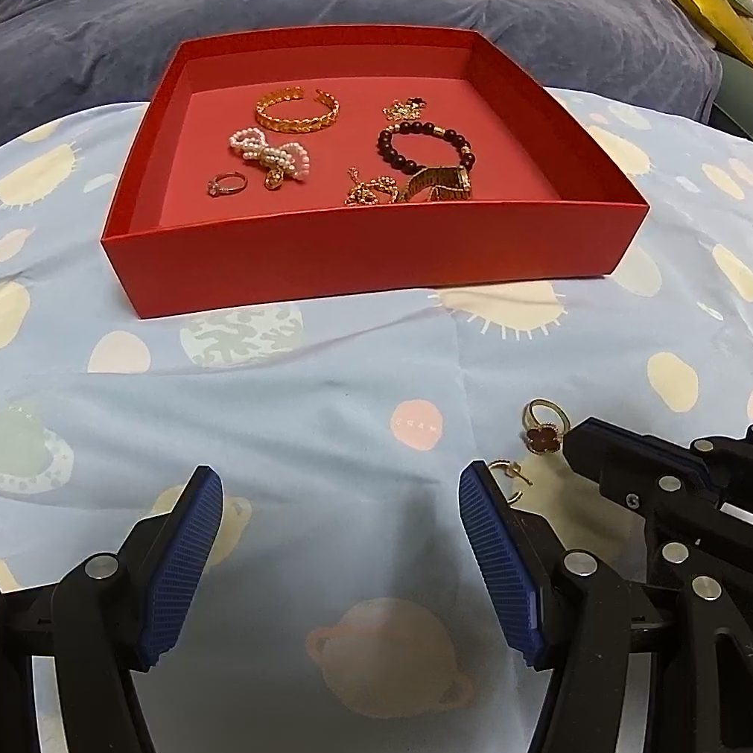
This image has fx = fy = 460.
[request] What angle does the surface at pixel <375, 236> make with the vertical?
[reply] 1°
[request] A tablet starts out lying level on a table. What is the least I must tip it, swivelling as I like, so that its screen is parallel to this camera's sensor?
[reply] 31°
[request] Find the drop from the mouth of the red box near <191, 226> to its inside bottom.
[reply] 4.6 centimetres
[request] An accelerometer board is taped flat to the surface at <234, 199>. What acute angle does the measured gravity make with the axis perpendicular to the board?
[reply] 3°
